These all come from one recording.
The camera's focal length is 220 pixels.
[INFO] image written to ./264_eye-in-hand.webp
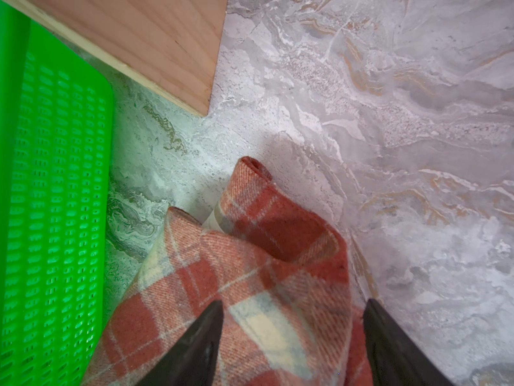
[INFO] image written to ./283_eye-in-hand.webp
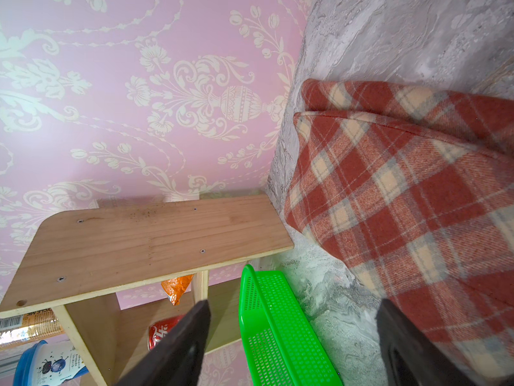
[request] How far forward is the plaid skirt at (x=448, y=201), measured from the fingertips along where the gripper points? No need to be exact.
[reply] About 5in
